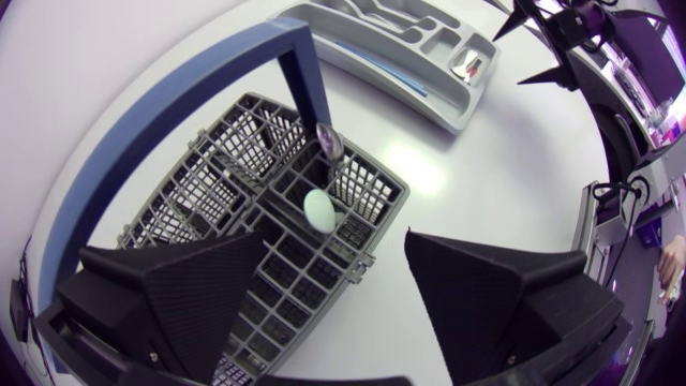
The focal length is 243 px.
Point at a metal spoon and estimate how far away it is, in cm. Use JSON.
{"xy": [326, 136], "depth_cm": 13.0}
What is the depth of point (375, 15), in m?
0.417
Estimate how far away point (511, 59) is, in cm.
38.8
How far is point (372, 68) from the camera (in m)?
0.290
